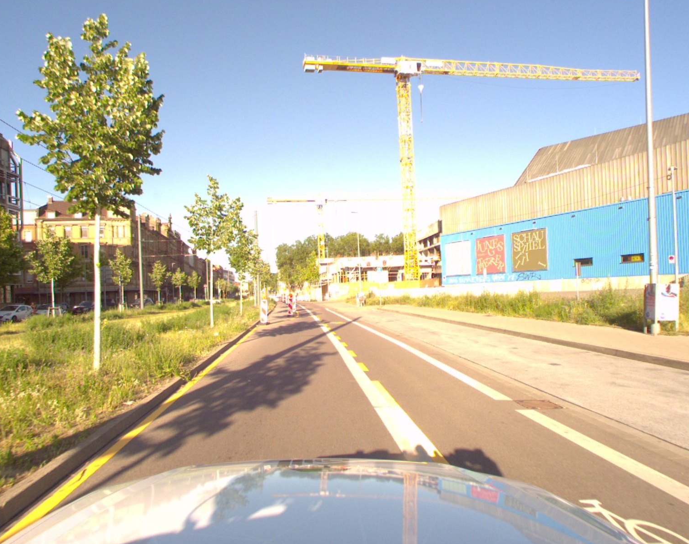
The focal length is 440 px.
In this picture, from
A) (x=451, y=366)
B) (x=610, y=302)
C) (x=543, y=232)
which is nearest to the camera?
(x=451, y=366)

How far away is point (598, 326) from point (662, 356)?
5616 mm

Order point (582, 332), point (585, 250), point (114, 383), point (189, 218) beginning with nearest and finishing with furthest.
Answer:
point (114, 383) → point (582, 332) → point (189, 218) → point (585, 250)

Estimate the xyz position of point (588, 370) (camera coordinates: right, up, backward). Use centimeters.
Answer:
(428, -175, -816)

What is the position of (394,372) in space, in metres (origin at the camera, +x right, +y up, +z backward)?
(0.91, -1.90, -8.46)

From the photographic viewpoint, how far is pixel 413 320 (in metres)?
22.1

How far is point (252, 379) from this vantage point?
758cm

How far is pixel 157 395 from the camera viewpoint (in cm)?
596

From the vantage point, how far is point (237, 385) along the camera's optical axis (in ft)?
23.5

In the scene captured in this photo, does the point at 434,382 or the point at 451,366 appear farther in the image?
the point at 451,366

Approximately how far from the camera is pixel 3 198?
155ft

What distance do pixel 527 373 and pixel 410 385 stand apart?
2.45 m

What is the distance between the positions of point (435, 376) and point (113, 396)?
5.35 m

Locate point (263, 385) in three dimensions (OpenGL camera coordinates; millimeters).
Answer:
(-1371, -1855, -7130)

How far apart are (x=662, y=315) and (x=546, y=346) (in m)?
2.81

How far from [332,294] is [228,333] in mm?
57122

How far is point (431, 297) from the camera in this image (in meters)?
32.0

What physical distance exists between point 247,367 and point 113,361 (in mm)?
2536

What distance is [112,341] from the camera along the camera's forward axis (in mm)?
10374

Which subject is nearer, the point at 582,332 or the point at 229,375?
the point at 229,375

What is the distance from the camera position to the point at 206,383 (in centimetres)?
723

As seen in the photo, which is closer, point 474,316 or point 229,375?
point 229,375

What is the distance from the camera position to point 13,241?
37.8m
